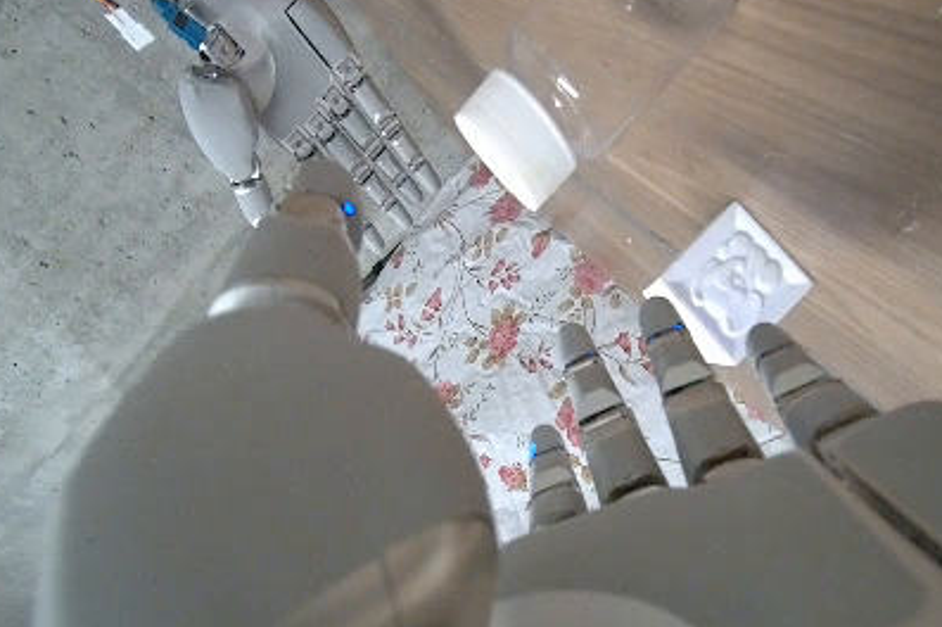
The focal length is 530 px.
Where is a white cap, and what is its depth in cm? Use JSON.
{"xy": [513, 131], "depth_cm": 15.3}
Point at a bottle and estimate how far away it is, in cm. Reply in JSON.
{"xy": [634, 5], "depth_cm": 14.9}
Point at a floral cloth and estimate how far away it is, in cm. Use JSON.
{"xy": [485, 281], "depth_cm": 84.1}
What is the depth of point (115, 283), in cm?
81.4
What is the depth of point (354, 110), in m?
0.391
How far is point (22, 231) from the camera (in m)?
0.714
